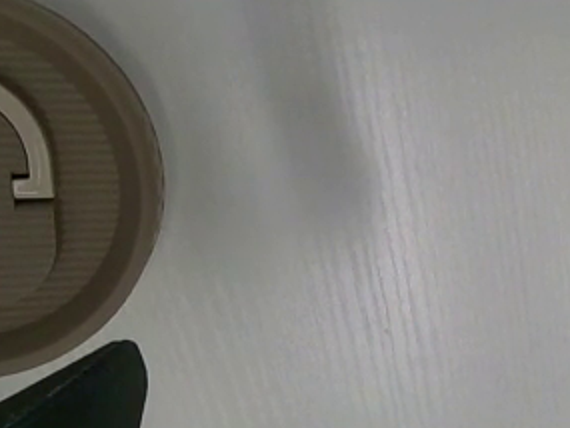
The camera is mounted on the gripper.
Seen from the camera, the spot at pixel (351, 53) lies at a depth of 25.3 cm.
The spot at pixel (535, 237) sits 27.0 cm from the camera.
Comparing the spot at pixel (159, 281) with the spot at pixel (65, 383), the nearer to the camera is the spot at pixel (65, 383).
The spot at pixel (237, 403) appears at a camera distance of 27.2 cm.
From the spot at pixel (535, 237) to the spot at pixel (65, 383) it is 19.2 cm.
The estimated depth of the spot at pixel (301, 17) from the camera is 25.0 cm.
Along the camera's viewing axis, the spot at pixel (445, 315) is 27.3 cm out.
